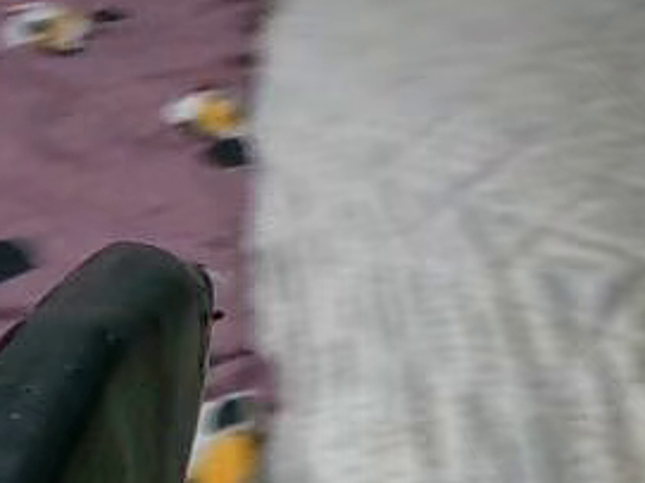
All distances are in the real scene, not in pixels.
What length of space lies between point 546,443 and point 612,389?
0.066 meters

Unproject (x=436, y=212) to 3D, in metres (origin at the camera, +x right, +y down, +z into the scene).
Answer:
(0.096, -0.024, 0.807)

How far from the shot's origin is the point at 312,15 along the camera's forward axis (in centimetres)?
121.1

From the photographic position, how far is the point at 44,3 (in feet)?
3.795

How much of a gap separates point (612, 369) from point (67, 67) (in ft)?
2.226

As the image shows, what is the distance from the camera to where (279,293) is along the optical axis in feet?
2.432

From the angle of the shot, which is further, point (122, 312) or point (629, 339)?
point (629, 339)

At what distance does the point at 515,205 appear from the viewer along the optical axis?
80.4 cm

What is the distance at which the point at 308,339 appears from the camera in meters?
0.691

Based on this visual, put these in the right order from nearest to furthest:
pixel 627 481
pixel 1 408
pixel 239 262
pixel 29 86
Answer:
1. pixel 1 408
2. pixel 627 481
3. pixel 239 262
4. pixel 29 86

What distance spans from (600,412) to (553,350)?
65mm

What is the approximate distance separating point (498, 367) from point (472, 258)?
129 millimetres

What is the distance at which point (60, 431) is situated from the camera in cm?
6.9

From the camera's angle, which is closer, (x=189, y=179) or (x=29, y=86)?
(x=189, y=179)

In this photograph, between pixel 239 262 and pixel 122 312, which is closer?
pixel 122 312

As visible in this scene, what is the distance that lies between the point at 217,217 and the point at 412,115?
9.87 inches

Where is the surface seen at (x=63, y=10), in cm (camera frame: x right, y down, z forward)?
(-29.7, -26.7, 115.5)

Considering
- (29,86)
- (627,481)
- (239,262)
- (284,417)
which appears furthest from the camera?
(29,86)

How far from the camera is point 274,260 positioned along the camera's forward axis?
77.8cm

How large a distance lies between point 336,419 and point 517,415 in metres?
0.114

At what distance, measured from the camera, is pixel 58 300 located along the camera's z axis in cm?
8.6

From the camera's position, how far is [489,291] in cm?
71.2

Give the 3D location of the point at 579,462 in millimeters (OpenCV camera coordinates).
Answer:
(152, 131, 565)
